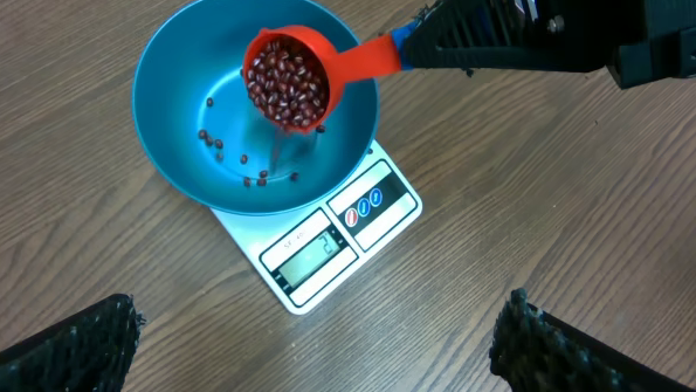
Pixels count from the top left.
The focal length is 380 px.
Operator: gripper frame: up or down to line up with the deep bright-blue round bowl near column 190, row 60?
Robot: Up.
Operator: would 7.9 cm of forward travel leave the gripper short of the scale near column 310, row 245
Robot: Yep.
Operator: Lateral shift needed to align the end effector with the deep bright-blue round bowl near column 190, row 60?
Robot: 10.3 cm to the left.
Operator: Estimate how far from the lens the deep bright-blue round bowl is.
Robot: 29.3 cm.
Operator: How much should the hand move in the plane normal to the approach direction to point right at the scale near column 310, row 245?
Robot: 1.1 cm to the left, 11.7 cm down.
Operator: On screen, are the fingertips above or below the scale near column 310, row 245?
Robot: Below.
